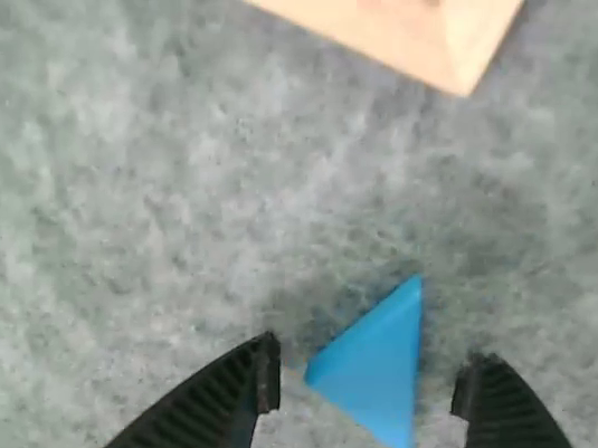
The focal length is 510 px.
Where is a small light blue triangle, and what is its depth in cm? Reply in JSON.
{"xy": [376, 363], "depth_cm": 12.1}
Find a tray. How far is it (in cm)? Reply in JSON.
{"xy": [437, 44], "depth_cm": 8.5}
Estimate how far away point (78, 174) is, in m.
0.11
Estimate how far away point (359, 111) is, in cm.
9.8
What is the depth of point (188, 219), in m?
0.11
